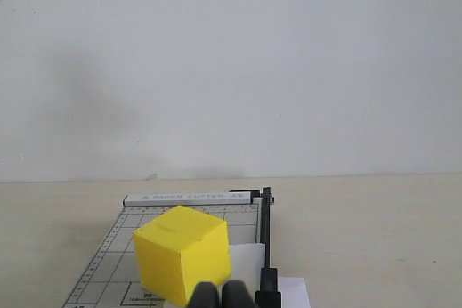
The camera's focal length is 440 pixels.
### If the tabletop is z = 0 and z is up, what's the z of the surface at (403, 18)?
around 219 millimeters

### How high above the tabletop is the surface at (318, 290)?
around 0 millimeters

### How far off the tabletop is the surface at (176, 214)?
around 98 millimeters

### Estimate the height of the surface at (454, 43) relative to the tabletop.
around 184 millimeters

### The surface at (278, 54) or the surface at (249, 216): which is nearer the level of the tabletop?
the surface at (249, 216)

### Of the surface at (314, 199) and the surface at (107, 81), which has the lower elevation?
the surface at (314, 199)

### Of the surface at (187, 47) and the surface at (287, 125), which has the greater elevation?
the surface at (187, 47)

